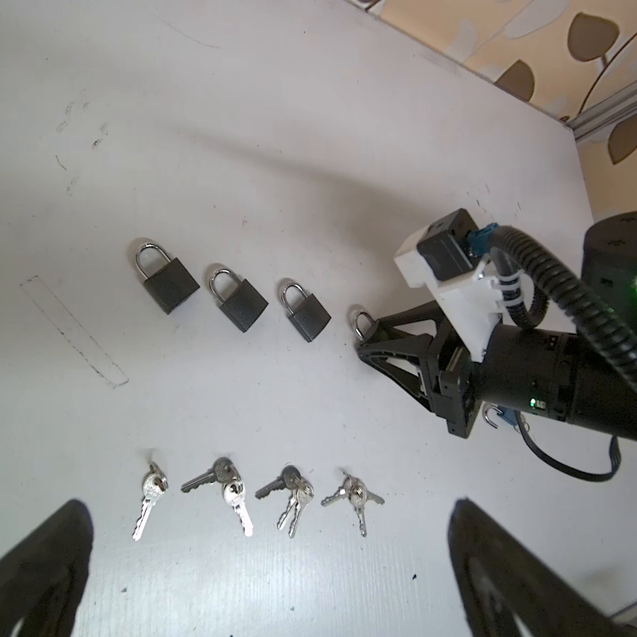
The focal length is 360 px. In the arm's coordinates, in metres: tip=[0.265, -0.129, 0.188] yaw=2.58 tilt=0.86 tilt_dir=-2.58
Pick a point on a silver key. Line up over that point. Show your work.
Silver key: pixel (154, 487)
Where the gripper would land: (152, 466)
Offset right in the image ≈ 0.002 m
Offset up in the image ≈ -0.013 m
Image right, in the arm's axes = (cos(yaw), sin(yaw)) = (cos(2.58), sin(2.58)) = (-0.846, 0.533)
Image up, in the arm's axes = (-sin(yaw), cos(yaw)) = (-0.533, -0.846)
Move = offset right · image right + offset up · image up = 0.002 · (-0.846, 0.533) + (-0.013) · (-0.533, -0.846) = (0.005, 0.012) m
New position = tip + move = (0.265, -0.129) + (0.005, 0.012) = (0.270, -0.117) m
Length of the move = √(0.005² + 0.012²) = 0.013 m
Lined up before the move (within 0.02 m)? 0.013 < 0.02, so yes
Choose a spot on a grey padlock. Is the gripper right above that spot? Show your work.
Grey padlock: pixel (310, 317)
Where the gripper would land: (152, 466)
Offset right in the image ≈ 0.121 m
Offset up in the image ≈ 0.112 m
Image right, in the arm's axes = (cos(yaw), sin(yaw)) = (cos(2.58), sin(2.58)) = (-0.846, 0.533)
Image up, in the arm's axes = (-sin(yaw), cos(yaw)) = (-0.533, -0.846)
Move = offset right · image right + offset up · image up = 0.121 · (-0.846, 0.533) + 0.112 · (-0.533, -0.846) = (-0.162, -0.030) m
New position = tip + move = (0.265, -0.129) + (-0.162, -0.030) = (0.103, -0.159) m
Length of the move = √((-0.162)² + (-0.030)²) = 0.165 m
Lined up (within 0.02 m)? 0.165 ≥ 0.02, so no
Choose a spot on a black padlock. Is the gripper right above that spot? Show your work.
Black padlock: pixel (172, 284)
Where the gripper would land: (152, 466)
Offset right in the image ≈ 0.001 m
Offset up in the image ≈ 0.121 m
Image right, in the arm's axes = (cos(yaw), sin(yaw)) = (cos(2.58), sin(2.58)) = (-0.846, 0.533)
Image up, in the arm's axes = (-sin(yaw), cos(yaw)) = (-0.533, -0.846)
Move = offset right · image right + offset up · image up = 0.001 · (-0.846, 0.533) + 0.121 · (-0.533, -0.846) = (-0.065, -0.102) m
New position = tip + move = (0.265, -0.129) + (-0.065, -0.102) = (0.200, -0.231) m
Length of the move = √((-0.065)² + (-0.102)²) = 0.121 m
Lined up (within 0.02 m)? 0.121 ≥ 0.02, so no
